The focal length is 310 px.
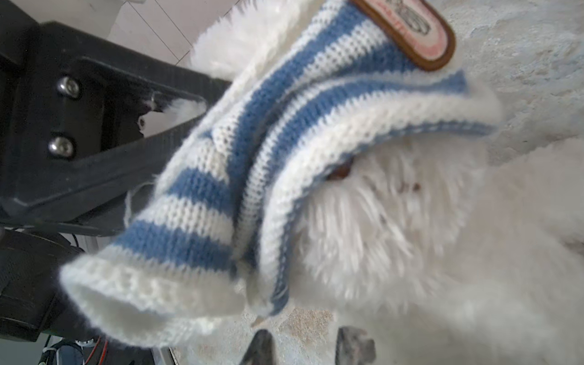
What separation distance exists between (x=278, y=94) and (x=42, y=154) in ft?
0.274

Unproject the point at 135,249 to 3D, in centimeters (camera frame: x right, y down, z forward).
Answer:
(-3.3, 1.3, 6.8)

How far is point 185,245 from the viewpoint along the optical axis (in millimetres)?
70

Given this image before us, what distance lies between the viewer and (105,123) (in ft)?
0.426

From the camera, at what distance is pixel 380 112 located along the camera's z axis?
0.199ft

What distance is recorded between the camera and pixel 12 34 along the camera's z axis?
0.106 meters

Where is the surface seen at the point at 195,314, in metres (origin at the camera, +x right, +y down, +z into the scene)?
(-0.021, 0.027, 0.070)

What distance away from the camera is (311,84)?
0.072m

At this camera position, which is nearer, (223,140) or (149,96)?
(223,140)

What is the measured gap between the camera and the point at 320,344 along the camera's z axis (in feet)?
0.825

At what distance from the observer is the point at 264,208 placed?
3.20 inches

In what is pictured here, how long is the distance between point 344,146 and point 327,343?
8.93 inches

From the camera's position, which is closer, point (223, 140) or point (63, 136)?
point (223, 140)

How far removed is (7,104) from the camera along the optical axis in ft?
0.355

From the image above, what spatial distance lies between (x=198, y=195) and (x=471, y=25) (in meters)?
0.395

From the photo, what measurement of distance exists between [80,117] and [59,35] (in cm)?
2.9

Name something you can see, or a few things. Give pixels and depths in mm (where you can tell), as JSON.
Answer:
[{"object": "blue-and-white striped shirt", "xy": [255, 110], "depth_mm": 74}, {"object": "brown-edged badge", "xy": [399, 15], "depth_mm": 75}, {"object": "teddy bear", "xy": [471, 254]}]

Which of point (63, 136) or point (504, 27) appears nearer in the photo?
point (63, 136)
